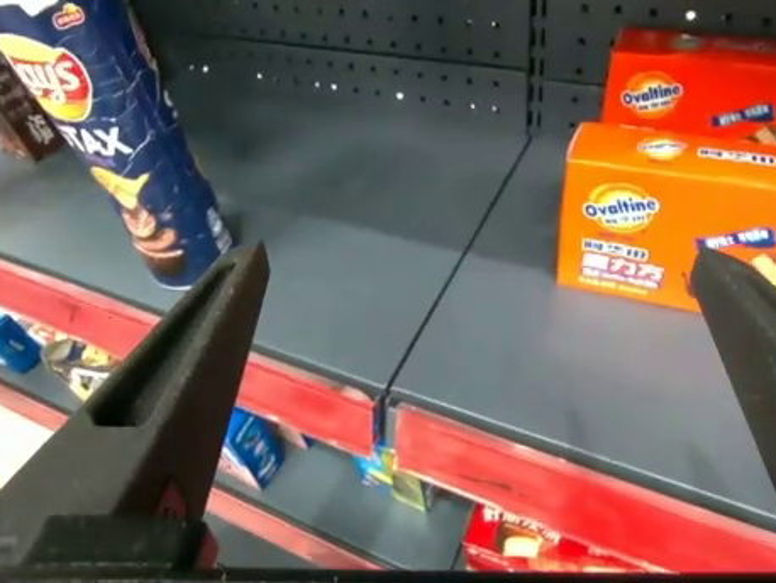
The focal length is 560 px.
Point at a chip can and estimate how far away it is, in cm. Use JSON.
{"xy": [117, 144], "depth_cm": 31.2}
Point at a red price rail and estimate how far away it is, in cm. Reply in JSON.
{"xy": [548, 465], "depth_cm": 29.0}
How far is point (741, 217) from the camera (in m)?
0.291
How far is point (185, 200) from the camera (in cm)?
35.4
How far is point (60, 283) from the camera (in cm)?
40.7
